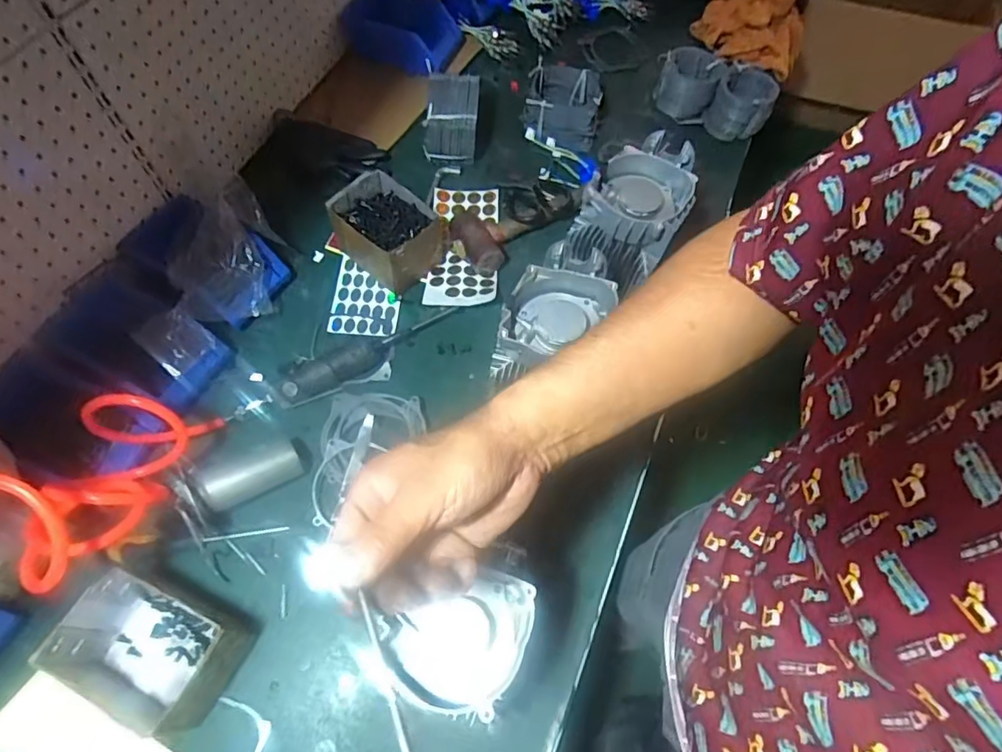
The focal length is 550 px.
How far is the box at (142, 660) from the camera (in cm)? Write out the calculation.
Edges: (75, 600), (221, 696)
Real size ≈ 17.7 cm
Size in pixels = √((221 − 75)² + (696 − 600)²) = 175 px
Distance = focal length × real size / size in pixels = 550 × 17.7 / 175 = 55.6 cm
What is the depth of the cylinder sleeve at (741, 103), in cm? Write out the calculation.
Edges: (760, 69), (722, 141)
Real size ≈ 14.8 cm
Size in pixels = √((760 − 722)² + (141 − 69)²) = 81 px
Distance = focal length × real size / size in pixels = 550 × 14.8 / 81 = 100.5 cm
